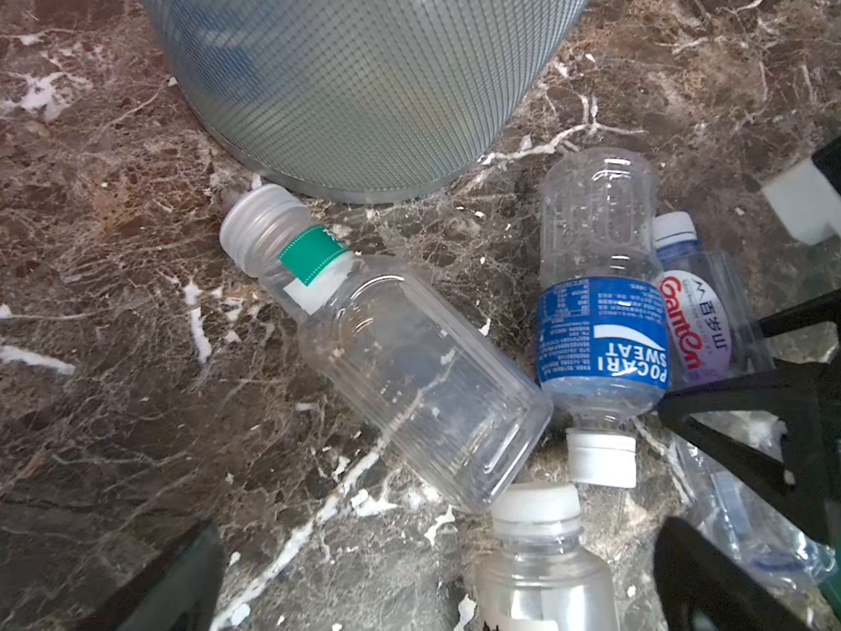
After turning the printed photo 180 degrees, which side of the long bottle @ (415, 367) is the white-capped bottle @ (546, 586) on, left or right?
Left.

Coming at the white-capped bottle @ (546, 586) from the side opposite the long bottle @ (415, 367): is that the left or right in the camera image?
Right.

